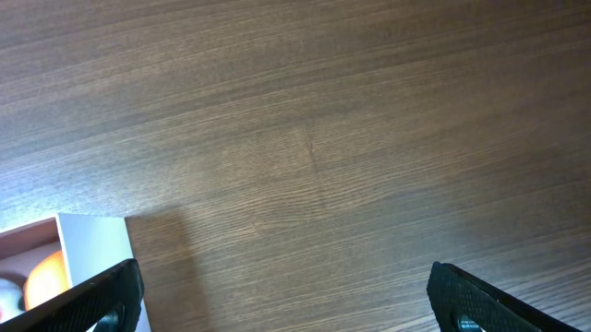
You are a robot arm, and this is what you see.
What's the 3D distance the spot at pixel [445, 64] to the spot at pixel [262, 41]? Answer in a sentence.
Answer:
That's roughly 216 mm.
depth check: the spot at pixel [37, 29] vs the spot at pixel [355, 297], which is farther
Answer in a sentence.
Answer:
The spot at pixel [37, 29] is further.
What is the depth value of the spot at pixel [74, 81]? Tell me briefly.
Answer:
Estimated at 340 mm.
